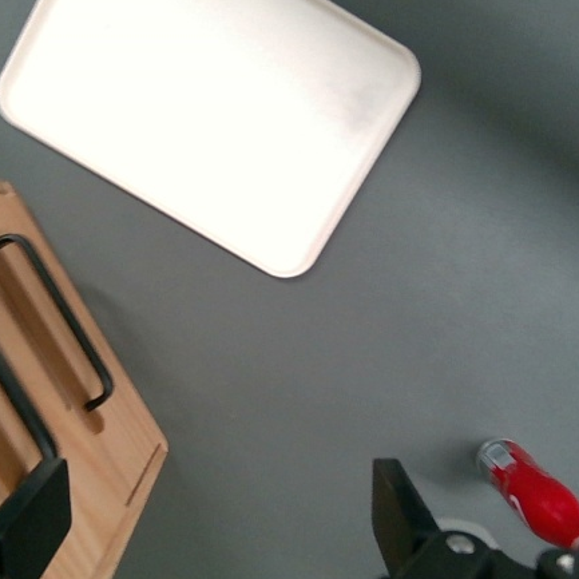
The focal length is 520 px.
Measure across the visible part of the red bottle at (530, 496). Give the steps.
Actual span ~ 4.9 cm
Edges: (516, 511), (551, 476)
Span in pixels = sqrt((551 - 516)**2 + (511 - 476)**2) = 49 px
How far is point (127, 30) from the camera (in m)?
0.532
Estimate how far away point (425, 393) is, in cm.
57.2
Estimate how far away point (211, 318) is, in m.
0.568
